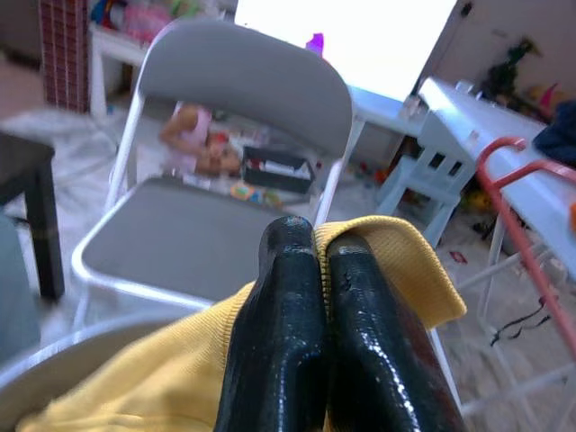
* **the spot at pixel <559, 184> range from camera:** 52.8 centimeters
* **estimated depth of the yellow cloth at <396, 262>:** 9.1 centimeters
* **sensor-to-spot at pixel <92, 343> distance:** 28.3 centimeters
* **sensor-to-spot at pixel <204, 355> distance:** 11.6 centimeters
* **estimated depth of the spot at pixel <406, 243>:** 9.0 centimeters
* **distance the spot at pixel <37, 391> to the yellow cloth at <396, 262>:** 28.7 centimeters
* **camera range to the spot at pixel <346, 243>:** 8.1 centimeters
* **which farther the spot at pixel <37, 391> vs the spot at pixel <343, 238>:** The spot at pixel <37, 391>
